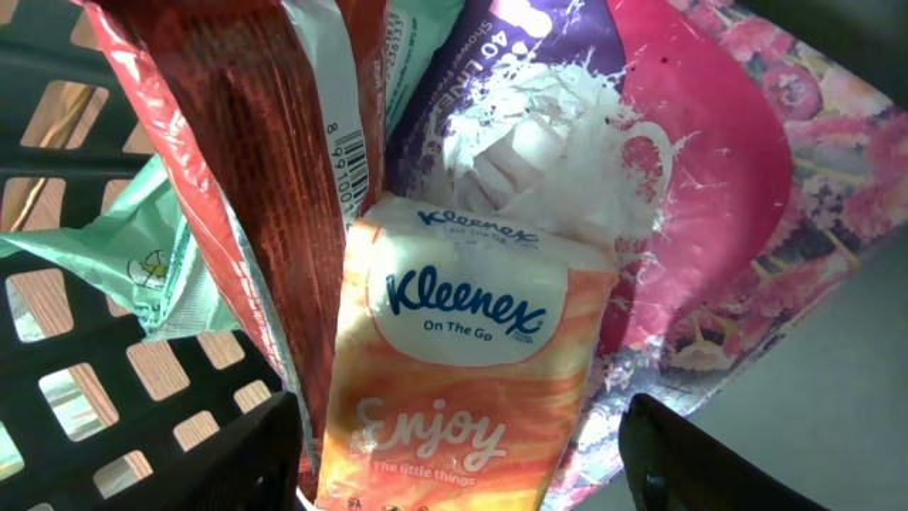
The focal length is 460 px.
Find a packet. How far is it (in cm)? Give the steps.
Pixel: (474, 297)
Opposite edges: (337, 350), (585, 379)
Size in the image = sqrt((585 - 337)**2 + (379 - 350)**2) = 250 px
True size ~ 5.2 cm
Distance = focal length * true size / size in the image = 460 * 5.2 / 250 = 9.6 cm
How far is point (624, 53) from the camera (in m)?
0.093
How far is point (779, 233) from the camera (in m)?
0.089
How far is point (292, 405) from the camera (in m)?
0.099
